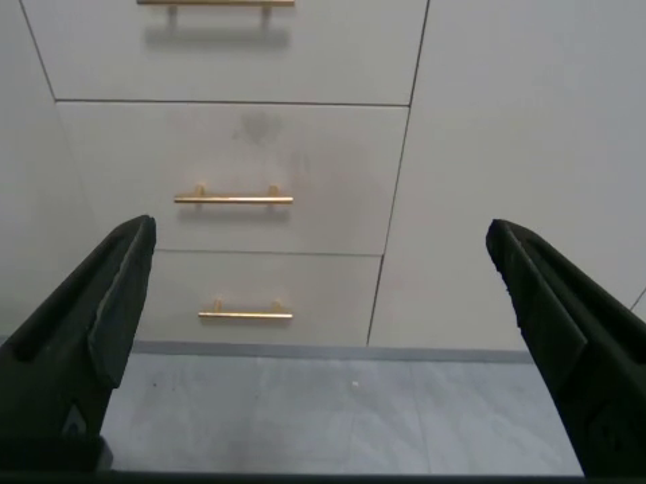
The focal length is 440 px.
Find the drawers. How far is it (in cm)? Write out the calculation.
Pixel: (234, 160)
Endpoints: (82, 176), (393, 182)
Apparent span = sqrt((393 - 82)^2 + (182 - 176)^2) = 311 px
Actual span ≈ 38.8 cm
Depth = focal length * actual span / apparent span = 440 * 38.8 / 311 = 54.9 cm
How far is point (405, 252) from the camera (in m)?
0.615
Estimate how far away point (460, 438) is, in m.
0.751
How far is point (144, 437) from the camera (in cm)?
74.0
